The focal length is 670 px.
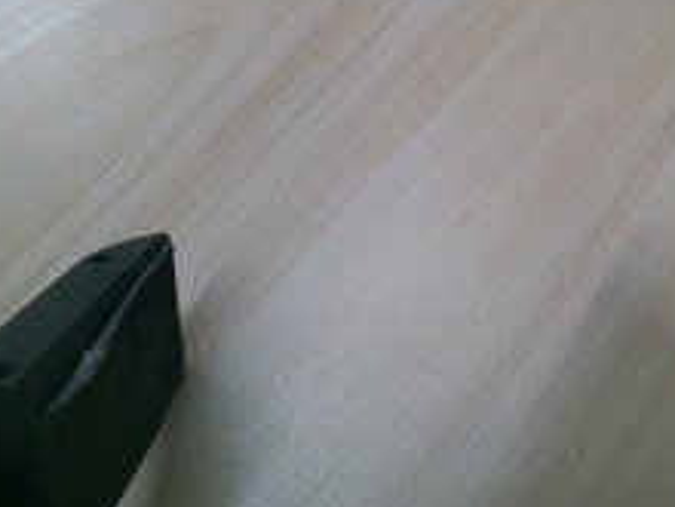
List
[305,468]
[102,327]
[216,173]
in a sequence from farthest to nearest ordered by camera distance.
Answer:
[216,173], [305,468], [102,327]

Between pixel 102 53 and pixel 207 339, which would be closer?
pixel 207 339

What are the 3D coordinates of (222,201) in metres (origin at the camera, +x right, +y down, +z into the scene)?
(-0.020, -0.009, 0.120)

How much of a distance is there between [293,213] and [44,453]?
6.4 centimetres

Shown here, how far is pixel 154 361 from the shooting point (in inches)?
3.32

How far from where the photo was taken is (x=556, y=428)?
0.10m

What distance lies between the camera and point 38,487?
6.4 centimetres

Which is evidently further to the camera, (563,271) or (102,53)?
(102,53)

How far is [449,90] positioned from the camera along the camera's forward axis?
0.13 meters

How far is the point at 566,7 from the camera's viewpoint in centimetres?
13.7

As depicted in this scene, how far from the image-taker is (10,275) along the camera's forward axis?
11.6cm

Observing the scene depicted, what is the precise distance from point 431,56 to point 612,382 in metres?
0.07

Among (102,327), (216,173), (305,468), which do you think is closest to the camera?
(102,327)

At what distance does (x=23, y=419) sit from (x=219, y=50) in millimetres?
92

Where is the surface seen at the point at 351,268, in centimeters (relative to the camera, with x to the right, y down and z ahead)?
(0.3, 0.3, 11.3)

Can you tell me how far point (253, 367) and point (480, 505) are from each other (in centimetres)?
4.0

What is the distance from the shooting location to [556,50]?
0.13m

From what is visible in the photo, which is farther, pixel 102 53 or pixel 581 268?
pixel 102 53

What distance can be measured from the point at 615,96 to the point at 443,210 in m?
0.04

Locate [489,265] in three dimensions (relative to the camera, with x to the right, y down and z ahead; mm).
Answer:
(26, 2, 112)

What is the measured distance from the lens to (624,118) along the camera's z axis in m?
0.12

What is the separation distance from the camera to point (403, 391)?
104 millimetres

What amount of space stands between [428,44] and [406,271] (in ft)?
0.17
